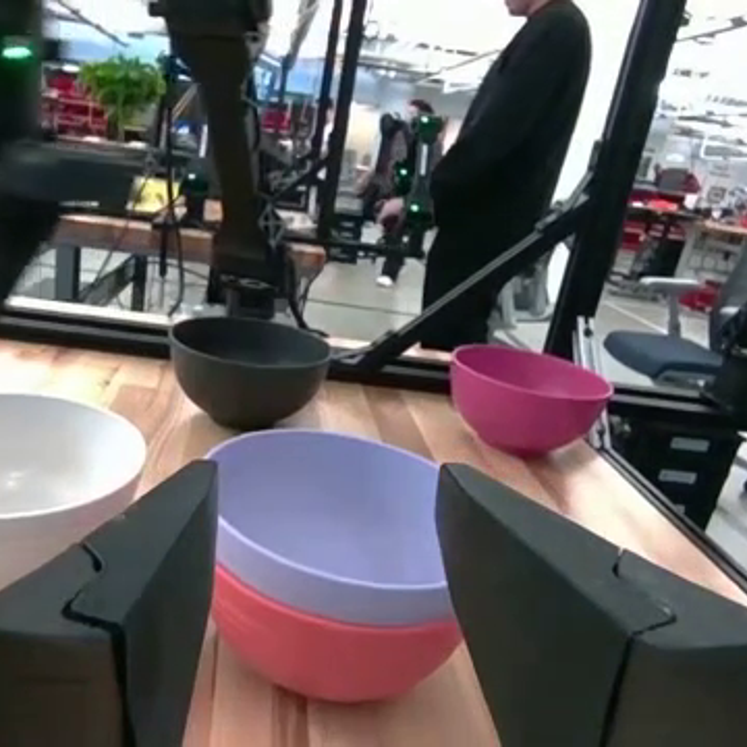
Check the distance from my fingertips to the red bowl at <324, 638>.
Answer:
16.9 cm.
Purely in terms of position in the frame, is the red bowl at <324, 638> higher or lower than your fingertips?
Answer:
Lower.
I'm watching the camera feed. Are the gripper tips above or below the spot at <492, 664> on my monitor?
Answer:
Above.
